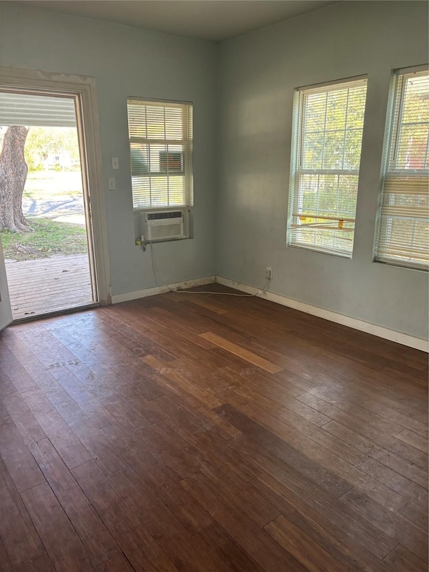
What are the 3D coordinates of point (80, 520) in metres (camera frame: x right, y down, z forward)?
(-0.55, 0.96, 1.68)

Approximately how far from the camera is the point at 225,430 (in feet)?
7.38

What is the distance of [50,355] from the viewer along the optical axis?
3160 mm

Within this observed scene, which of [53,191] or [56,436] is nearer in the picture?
[56,436]

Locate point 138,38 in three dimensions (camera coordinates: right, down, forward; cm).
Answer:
(-73, -236, 389)

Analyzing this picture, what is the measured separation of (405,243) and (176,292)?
98.8 inches

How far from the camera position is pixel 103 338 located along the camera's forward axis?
3465 millimetres

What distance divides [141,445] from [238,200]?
3.12 meters

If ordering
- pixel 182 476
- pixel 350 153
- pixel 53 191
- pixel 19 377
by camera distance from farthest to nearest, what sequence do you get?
pixel 53 191
pixel 350 153
pixel 19 377
pixel 182 476

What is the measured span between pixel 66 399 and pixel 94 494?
876 mm

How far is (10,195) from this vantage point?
750 cm

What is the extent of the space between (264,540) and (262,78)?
394 centimetres

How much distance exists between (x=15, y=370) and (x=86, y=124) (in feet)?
7.50

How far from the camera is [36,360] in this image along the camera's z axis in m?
3.07

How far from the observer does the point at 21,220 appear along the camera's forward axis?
7605 mm

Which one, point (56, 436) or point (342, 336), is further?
point (342, 336)

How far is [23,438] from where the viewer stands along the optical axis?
7.20 feet

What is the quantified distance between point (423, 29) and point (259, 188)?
1.93m

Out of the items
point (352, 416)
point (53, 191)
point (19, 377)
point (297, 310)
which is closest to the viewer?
point (352, 416)

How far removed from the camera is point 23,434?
7.30ft

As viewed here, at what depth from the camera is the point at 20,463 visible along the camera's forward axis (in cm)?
201

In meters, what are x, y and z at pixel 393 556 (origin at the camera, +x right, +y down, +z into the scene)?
(0.67, 1.01, 1.52)
